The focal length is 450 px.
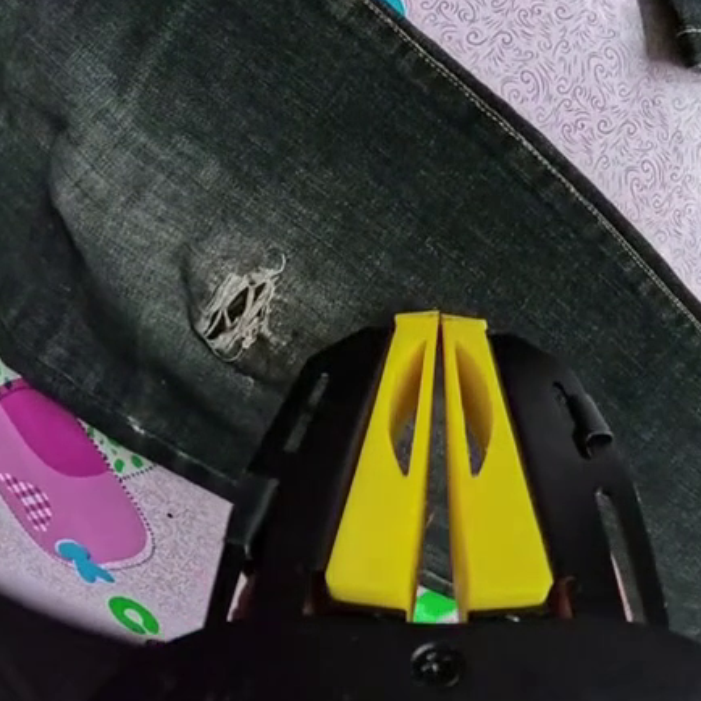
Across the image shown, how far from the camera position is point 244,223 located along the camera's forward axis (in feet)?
0.88

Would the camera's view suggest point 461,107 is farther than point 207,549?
No

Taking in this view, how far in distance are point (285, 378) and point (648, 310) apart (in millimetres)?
248

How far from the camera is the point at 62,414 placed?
1.159 feet

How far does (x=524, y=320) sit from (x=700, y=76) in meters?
0.20

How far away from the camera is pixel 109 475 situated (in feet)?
1.22

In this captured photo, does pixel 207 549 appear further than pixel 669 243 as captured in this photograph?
Yes

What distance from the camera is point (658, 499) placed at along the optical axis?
1.040ft

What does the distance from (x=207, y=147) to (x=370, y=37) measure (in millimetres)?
114

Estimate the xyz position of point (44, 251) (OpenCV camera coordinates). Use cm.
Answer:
(-22.5, -6.6, 29.3)

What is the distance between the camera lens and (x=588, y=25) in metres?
0.20

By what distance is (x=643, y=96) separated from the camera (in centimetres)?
21.1

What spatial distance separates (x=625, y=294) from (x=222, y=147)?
0.888 ft

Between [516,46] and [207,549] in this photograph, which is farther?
[207,549]

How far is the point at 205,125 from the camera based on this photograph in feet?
0.82

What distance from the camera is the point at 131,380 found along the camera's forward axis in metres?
0.33

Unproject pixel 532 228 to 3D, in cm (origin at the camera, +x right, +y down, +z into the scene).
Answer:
(10.7, -7.3, 25.1)

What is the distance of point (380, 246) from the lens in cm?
26.6

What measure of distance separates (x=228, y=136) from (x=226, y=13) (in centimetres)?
7.4

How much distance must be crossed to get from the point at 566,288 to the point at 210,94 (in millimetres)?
249

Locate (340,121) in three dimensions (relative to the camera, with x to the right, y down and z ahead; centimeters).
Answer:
(-1.0, -12.8, 24.0)
